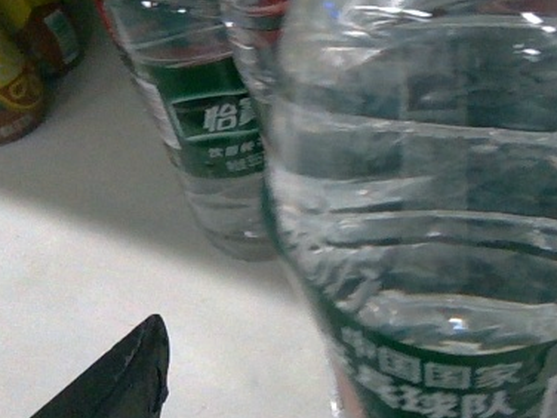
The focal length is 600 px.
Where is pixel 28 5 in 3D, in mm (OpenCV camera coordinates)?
(-158, -131, 401)

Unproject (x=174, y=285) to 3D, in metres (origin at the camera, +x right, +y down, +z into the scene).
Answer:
(-0.049, 0.037, 0.297)

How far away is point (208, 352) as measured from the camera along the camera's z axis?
26.7 centimetres

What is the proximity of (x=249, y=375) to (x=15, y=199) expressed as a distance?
0.194 m

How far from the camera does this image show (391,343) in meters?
0.074

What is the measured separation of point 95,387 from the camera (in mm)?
84

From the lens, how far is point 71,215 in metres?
0.347

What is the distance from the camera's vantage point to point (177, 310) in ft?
0.940

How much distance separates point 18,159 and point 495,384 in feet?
1.225

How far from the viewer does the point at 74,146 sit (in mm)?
389

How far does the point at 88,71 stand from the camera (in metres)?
0.445

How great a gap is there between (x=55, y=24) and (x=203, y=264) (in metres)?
0.224

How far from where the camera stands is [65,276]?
0.316m

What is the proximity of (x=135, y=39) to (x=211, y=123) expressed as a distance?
4.0cm

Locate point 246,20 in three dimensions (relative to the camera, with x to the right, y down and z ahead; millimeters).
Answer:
(-9, -54, 172)

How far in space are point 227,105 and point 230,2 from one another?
0.056m

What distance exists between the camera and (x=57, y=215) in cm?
34.9
